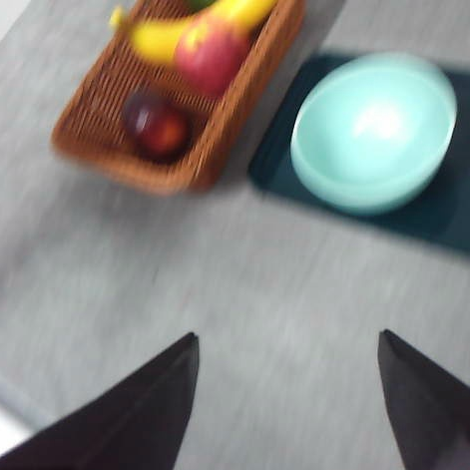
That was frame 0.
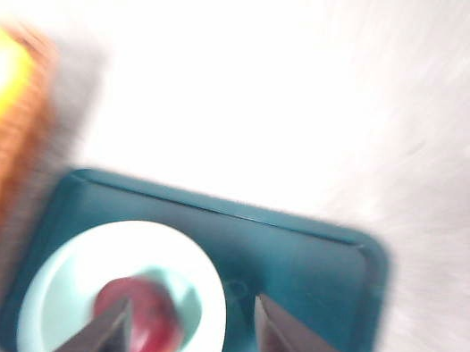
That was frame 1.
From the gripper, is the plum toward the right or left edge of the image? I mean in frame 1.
Left

